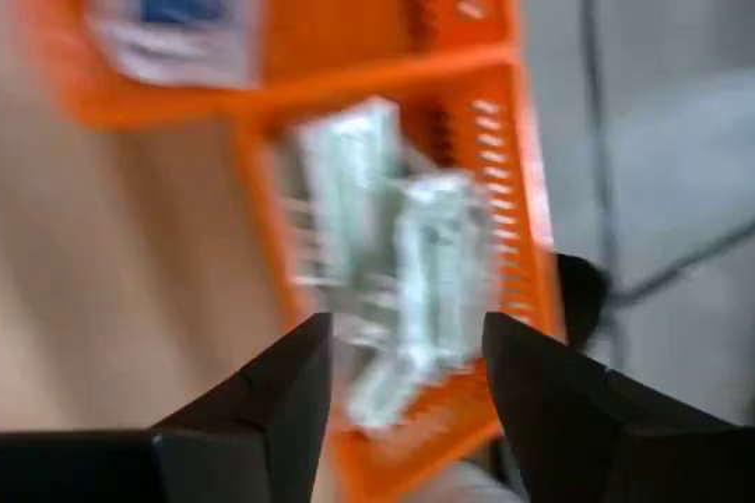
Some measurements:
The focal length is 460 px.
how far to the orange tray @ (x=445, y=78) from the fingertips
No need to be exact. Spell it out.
Ten centimetres

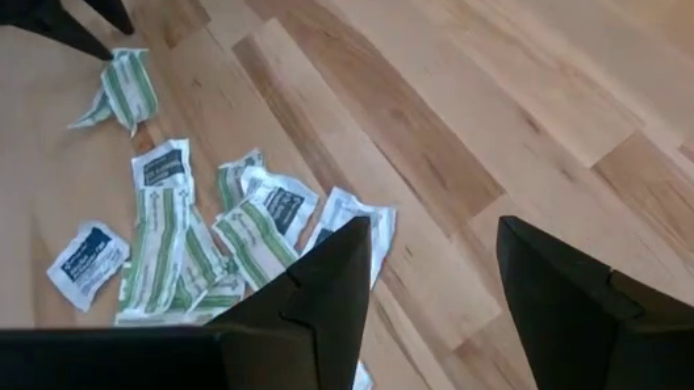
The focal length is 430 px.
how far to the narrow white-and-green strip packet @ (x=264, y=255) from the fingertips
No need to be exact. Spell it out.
Nineteen centimetres

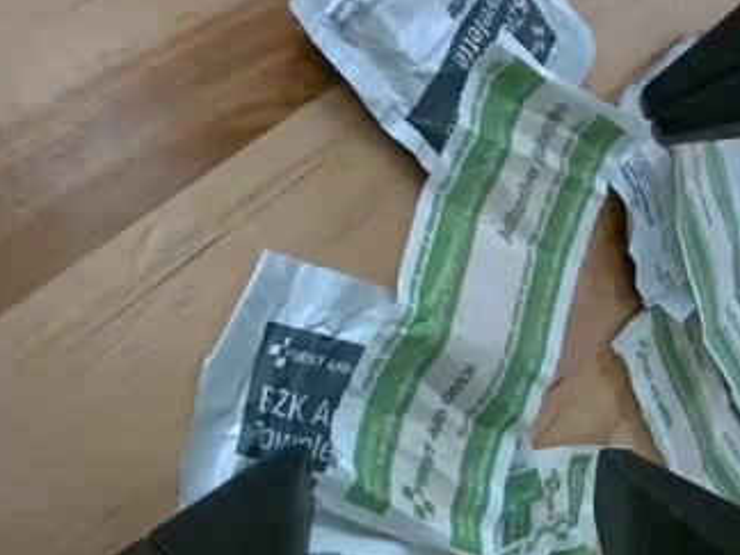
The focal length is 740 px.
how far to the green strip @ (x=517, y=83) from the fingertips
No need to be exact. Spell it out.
Seven centimetres

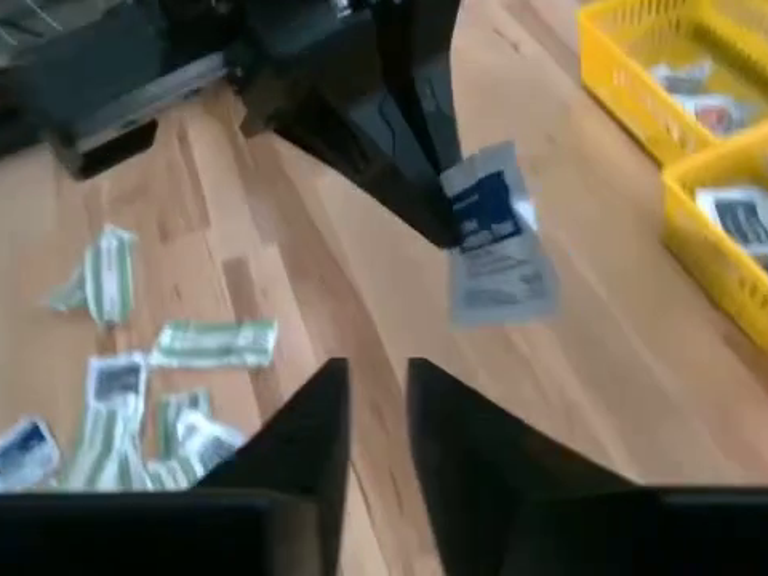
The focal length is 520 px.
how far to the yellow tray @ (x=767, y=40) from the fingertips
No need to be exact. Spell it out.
Forty-two centimetres

